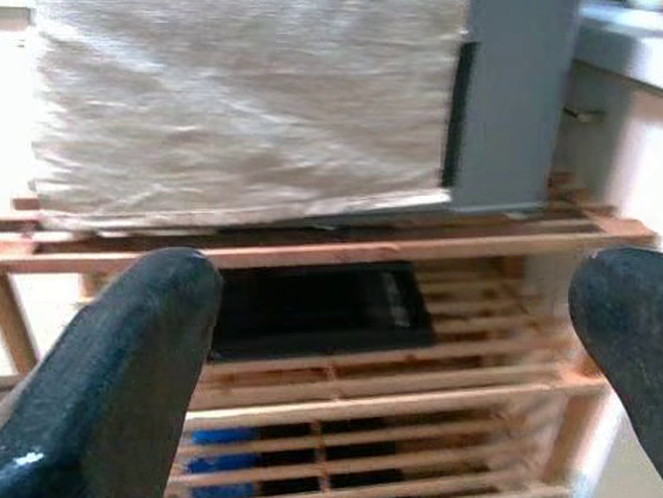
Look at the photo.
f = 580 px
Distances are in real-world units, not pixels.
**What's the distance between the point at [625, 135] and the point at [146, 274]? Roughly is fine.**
approx. 0.58 m

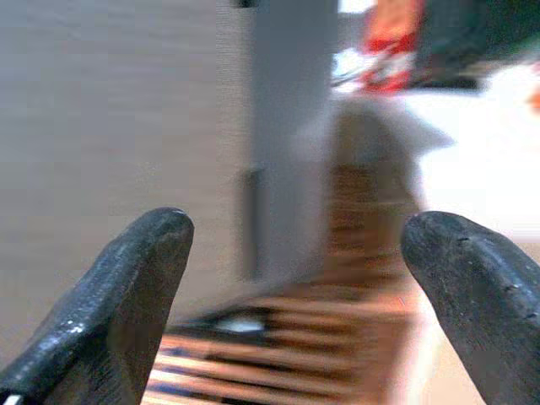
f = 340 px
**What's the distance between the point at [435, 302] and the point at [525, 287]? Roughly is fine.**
approx. 0.03 m

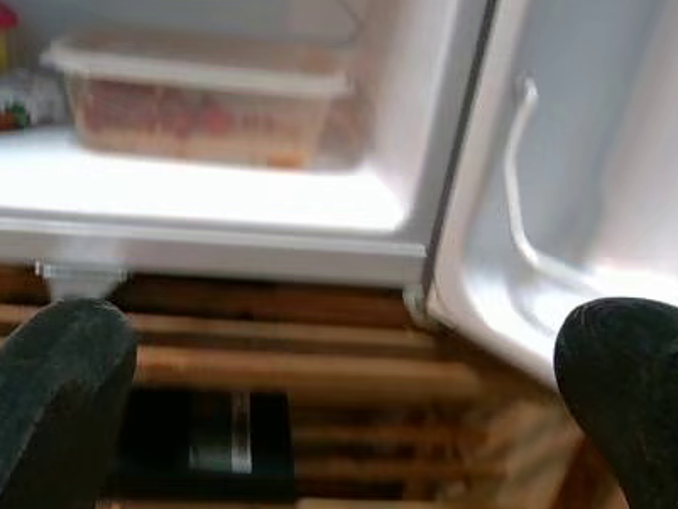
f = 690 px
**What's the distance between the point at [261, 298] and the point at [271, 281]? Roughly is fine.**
approx. 0.01 m

